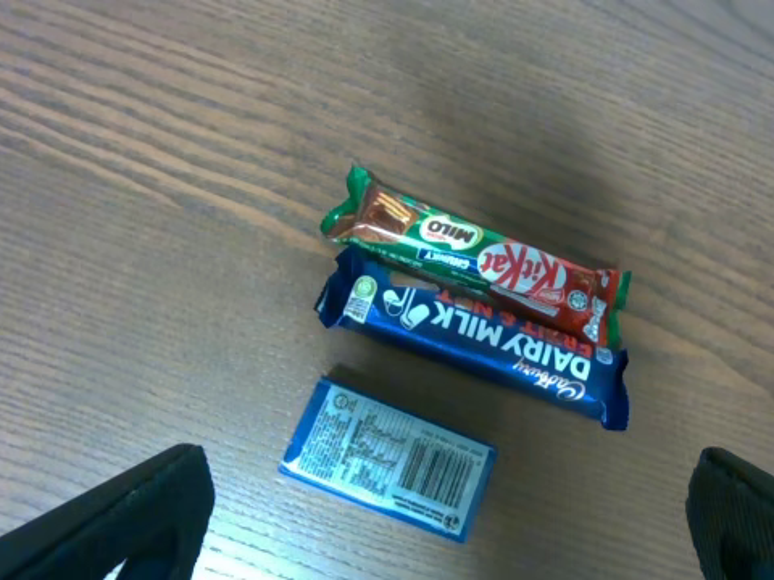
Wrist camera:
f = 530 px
Is the small blue packet at pixel (368, 451) on the gripper's line, within 3 centimetres?
no

Relative to the gripper, how far over to the left or right is the KitKat bar at pixel (565, 295) in centimetres?
5.3 centimetres right

How far does the TCP still need to travel forward to reach the level of the small blue packet at pixel (368, 451) in centimetres?
8.1 centimetres

How distant is the blue-wrapped chocolate bar at pixel (386, 305) from the gripper fingertips in centimetres?
13.1 centimetres

What is the remaining forward travel for the fingers to reach the KitKat bar at pixel (565, 295) in centimetres?
13.6 centimetres

